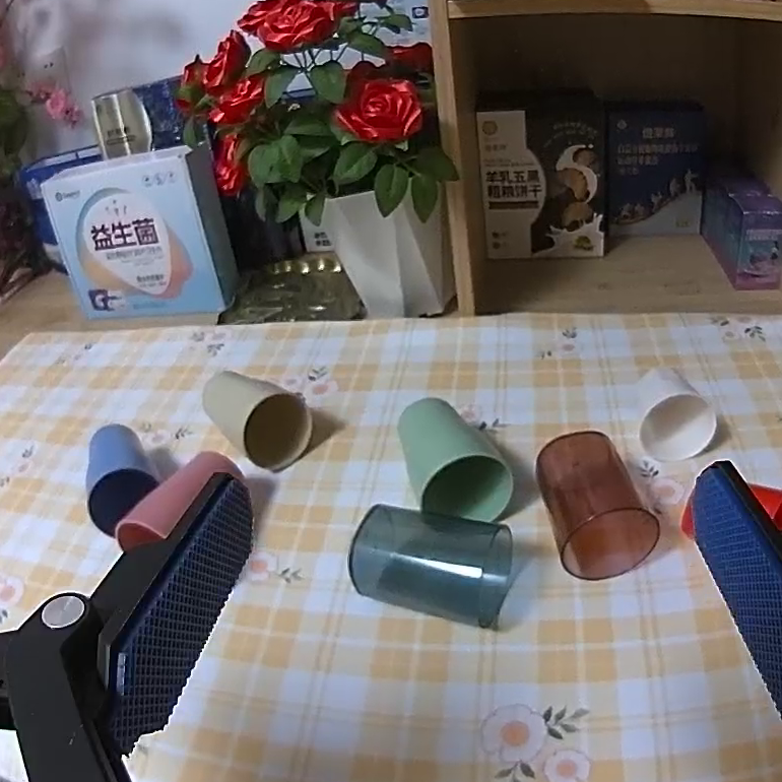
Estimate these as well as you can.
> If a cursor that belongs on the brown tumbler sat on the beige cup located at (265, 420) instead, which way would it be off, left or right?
left
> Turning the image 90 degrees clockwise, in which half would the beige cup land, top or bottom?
top
